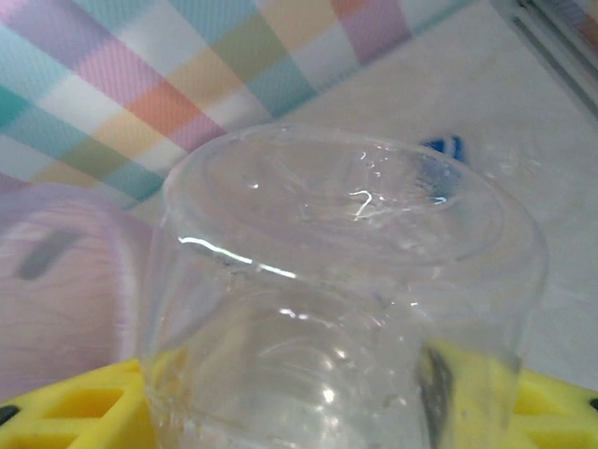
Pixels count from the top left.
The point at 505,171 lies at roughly 43.6 cm from the camera.
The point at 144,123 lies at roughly 61.9 cm from the camera.
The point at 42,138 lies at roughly 59.7 cm from the camera.
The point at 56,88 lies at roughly 52.9 cm from the camera.
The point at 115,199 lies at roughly 76.8 cm from the camera.
